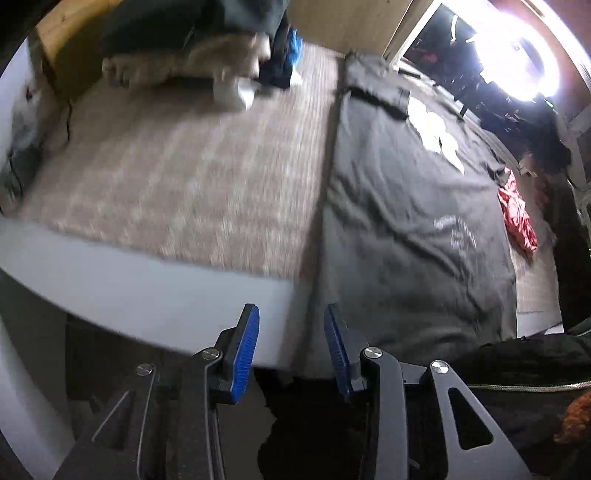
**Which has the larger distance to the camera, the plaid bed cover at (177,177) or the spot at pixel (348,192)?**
Of the plaid bed cover at (177,177) and the spot at pixel (348,192), the one sitting further away is the spot at pixel (348,192).

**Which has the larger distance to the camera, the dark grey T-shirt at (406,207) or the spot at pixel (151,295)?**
Of the dark grey T-shirt at (406,207) and the spot at pixel (151,295), the one sitting further away is the dark grey T-shirt at (406,207).

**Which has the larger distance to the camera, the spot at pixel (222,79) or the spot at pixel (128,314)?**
Of the spot at pixel (222,79) and the spot at pixel (128,314), the one sitting further away is the spot at pixel (222,79).

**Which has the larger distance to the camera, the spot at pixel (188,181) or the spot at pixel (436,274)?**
Of the spot at pixel (188,181) and the spot at pixel (436,274), the one sitting further away is the spot at pixel (436,274).

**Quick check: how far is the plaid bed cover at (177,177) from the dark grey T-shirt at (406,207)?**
Measured point to point, the plaid bed cover at (177,177) and the dark grey T-shirt at (406,207) are 0.272 m apart.

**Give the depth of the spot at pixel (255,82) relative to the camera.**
The spot at pixel (255,82) sits 0.242 m from the camera.

